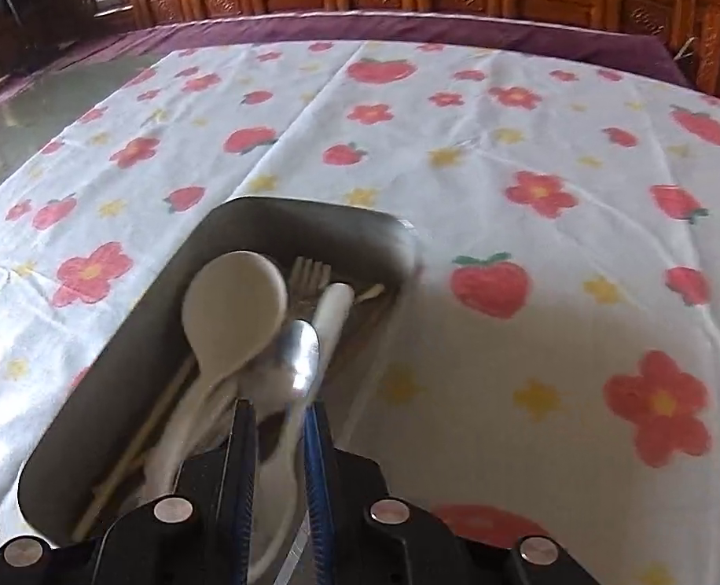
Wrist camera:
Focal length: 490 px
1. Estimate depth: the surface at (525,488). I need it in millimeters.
~198 mm
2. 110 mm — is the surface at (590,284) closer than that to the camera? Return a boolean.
False
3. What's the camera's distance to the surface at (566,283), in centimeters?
~28 cm
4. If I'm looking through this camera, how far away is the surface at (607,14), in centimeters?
~92 cm
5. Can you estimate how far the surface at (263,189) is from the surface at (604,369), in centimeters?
~27 cm
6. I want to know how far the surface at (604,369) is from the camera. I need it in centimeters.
~24 cm
